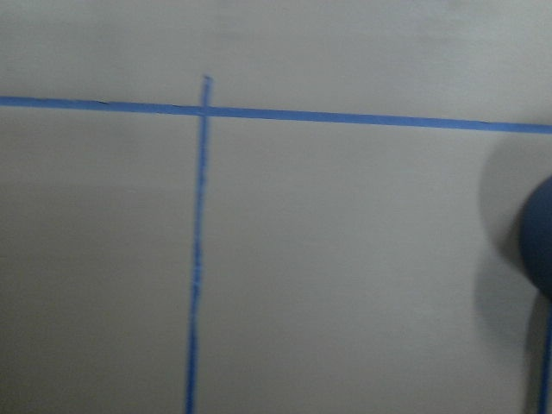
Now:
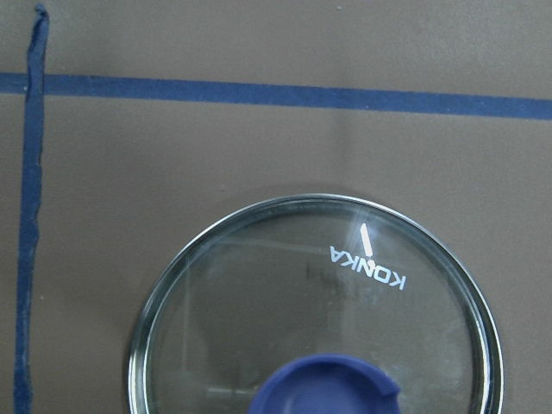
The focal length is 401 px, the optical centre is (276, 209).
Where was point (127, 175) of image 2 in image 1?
[246, 153]
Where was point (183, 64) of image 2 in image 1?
[271, 101]
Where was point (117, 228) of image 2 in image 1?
[242, 177]
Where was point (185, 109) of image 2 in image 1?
[272, 122]
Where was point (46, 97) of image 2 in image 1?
[208, 116]
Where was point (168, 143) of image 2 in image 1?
[264, 138]
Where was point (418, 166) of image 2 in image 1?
[376, 148]
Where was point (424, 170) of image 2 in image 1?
[379, 150]
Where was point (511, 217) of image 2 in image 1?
[417, 171]
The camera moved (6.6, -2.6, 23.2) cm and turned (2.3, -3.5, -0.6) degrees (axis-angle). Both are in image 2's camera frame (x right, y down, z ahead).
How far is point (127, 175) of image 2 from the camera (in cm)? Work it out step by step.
Same point in image 1: (246, 153)
Lens distortion: small
Without the rotation = (246, 153) rotated by (-2.3, 3.5, 0.6) degrees = (271, 169)
Parallax in x = 271 − 127 = 144 px
Pixels from centre = 271 − 276 = -5 px
Depth = (focal length × move right − pixels from centre × move ahead) / parallax = (401 × 6.6 − (-5) × 23.2) / 144 = (2646.6 − (-116)) / 144 = 2762.6 / 144 = 19.2 cm
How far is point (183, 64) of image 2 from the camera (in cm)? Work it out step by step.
Same point in image 1: (271, 101)
Lens distortion: small
Without the rotation = (271, 101) rotated by (-2.3, 3.5, 0.6) degrees = (296, 118)
Parallax in x = 296 − 183 = 113 px
Pixels from centre = 296 − 276 = 20 px
Depth = (focal length × move right − pixels from centre × move ahead) / parallax = (401 × 6.6 − 20 × 23.2) / 113 = (2646.6 − 464) / 113 = 2182.6 / 113 = 19.3 cm
